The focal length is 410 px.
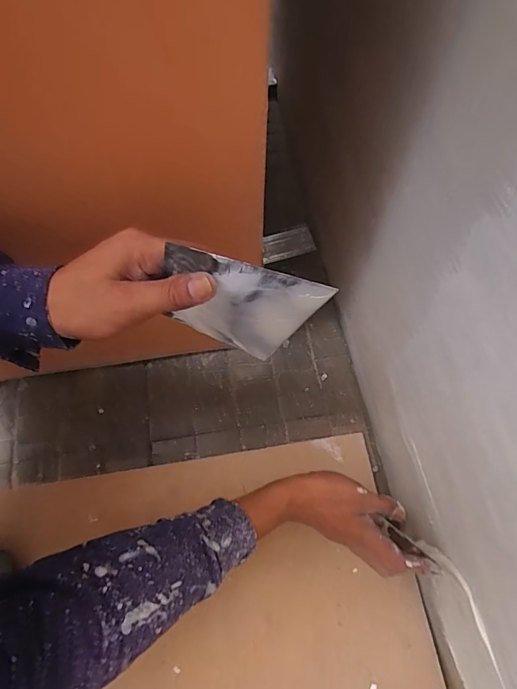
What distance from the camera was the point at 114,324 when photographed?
26.3 cm

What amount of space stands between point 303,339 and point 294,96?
0.363 meters

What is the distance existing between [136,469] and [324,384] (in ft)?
0.898

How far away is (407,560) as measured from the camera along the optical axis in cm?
38.0

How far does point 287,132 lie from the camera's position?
2.268 feet

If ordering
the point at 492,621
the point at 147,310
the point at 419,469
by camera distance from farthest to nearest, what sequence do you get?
the point at 419,469, the point at 492,621, the point at 147,310

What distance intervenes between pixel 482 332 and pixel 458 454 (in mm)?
122

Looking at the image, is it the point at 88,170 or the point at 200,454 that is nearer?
the point at 200,454

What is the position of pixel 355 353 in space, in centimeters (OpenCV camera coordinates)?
(13.3, 1.3, 57.0)

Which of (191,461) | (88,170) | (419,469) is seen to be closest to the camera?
(419,469)

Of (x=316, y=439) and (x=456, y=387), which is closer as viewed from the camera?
(x=456, y=387)

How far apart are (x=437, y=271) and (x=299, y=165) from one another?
0.484 m

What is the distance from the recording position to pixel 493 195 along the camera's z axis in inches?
9.88

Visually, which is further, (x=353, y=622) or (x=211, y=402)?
(x=211, y=402)

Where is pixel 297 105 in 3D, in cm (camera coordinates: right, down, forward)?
(5.9, -36.1, 64.2)

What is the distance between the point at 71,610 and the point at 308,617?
267 mm

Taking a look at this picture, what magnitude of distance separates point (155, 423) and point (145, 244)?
13.85 inches

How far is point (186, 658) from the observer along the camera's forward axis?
1.434 ft

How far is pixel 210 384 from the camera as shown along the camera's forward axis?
57.7 centimetres

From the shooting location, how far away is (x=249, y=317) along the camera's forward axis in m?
0.299

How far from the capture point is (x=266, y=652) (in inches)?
17.18

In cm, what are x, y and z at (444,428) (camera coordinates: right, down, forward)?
(16.5, 7.5, 36.9)

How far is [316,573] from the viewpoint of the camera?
0.466 meters
